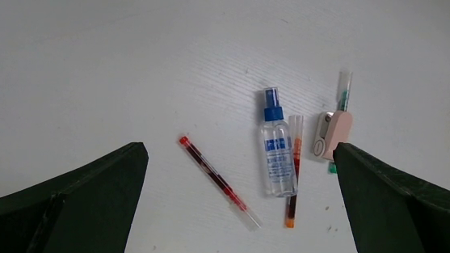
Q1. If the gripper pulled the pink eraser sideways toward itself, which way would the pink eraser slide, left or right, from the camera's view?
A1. left

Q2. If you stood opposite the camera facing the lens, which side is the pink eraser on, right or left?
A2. left

